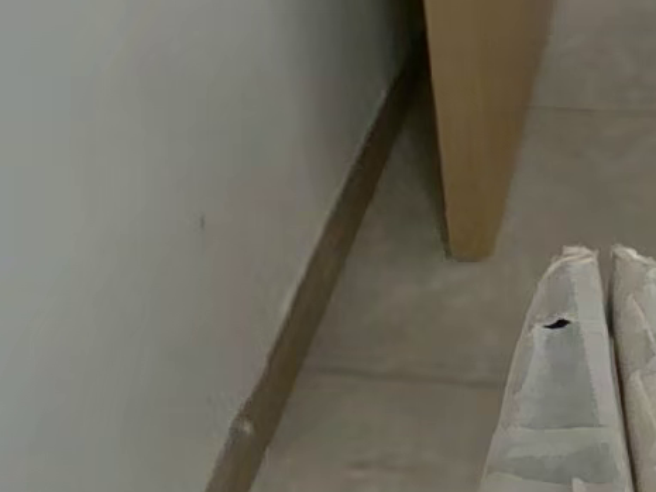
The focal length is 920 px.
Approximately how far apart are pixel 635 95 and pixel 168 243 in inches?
37.22

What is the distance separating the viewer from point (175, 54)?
827mm

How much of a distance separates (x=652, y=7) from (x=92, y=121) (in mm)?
1312

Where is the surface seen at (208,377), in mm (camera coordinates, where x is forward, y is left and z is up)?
(913, 110, -128)

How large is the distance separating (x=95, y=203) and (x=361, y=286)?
538 millimetres

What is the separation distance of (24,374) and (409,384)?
51.1cm

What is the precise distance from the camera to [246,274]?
990mm

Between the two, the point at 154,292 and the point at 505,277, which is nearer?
the point at 154,292

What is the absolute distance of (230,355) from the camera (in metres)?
0.960

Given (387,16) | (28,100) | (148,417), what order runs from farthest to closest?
(387,16), (148,417), (28,100)

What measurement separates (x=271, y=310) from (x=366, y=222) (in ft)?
0.989

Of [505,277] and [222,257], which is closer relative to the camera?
[222,257]

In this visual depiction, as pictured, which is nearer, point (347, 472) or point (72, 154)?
point (72, 154)

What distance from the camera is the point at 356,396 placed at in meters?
1.071

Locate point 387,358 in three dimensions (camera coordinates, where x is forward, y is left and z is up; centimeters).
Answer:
(110.7, -7.3, -13.7)

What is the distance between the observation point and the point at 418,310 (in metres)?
1.164

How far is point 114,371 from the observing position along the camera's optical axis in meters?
0.762

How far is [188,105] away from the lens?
853 mm

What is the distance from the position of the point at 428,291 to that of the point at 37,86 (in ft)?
2.101

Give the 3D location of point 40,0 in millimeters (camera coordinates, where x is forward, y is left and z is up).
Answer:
(653, 177, 154)

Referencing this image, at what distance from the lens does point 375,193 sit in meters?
1.368

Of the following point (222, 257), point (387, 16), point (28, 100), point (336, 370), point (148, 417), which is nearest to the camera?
point (28, 100)

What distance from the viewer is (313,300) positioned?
1159mm
